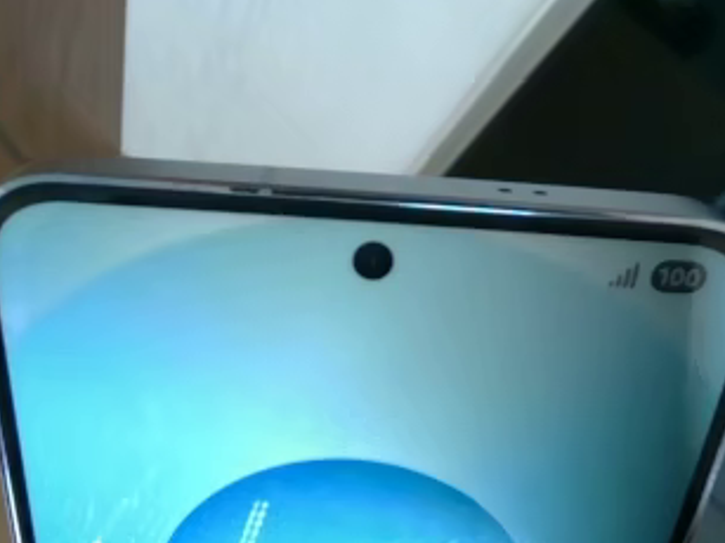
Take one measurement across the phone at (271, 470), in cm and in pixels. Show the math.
Physical size ≈ 7.0 cm
Endpoints: (3, 470), (712, 470)
Apparent size = 712 - 3 = 709 px
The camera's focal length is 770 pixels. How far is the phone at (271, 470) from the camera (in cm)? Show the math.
Depth = focal length × physical size / apparent size = 770 × 7.0 / 709 = 7.6 cm
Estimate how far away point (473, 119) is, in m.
0.655
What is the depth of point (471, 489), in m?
0.077
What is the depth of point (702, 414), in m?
0.071
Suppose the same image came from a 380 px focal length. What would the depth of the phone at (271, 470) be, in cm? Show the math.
Depth = focal length × physical size / apparent size = 380 × 7.0 / 709 = 3.8 cm
